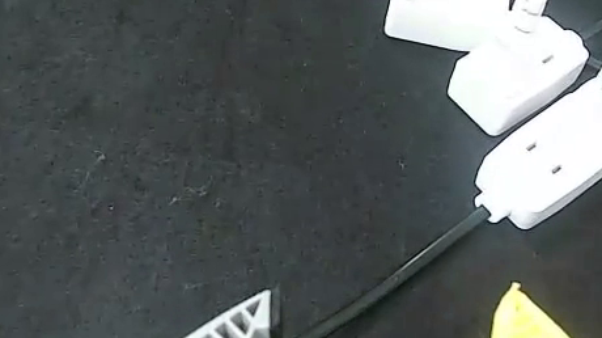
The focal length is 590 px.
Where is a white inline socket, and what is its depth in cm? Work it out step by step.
Location: (564, 151)
Edge pixels: (543, 112), (598, 180)
Size in the image = sqrt((598 - 543)^2 + (180 - 112)^2) = 87 px
Real size ≈ 3.0 cm
Distance from the camera = focal length * real size / size in the image = 590 * 3.0 / 87 = 20.3 cm
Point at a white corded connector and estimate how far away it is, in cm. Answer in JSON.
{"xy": [445, 7], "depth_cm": 23.9}
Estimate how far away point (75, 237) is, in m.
0.216
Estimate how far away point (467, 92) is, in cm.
22.9
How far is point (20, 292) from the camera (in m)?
0.207
